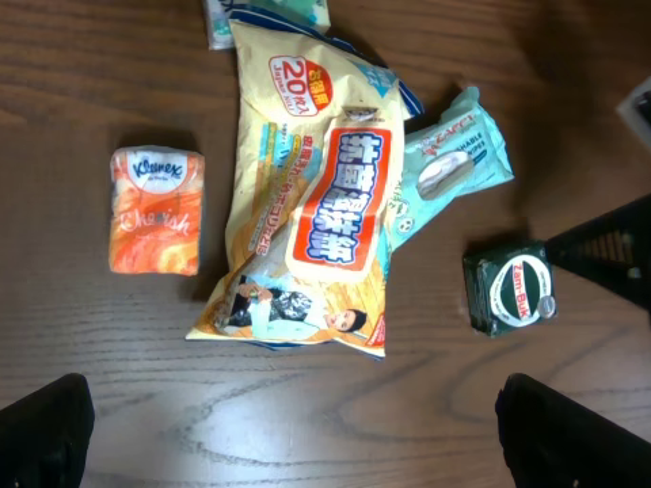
Query: With pixel x increasing to the right, is the image centre's x minus the packet at (156, 171)'s x-coordinate positive or negative?
Result: Positive.
Query: Could a small leftward step, from the camera's view, help line the gripper up with the packet at (156, 171)?
Result: Yes.
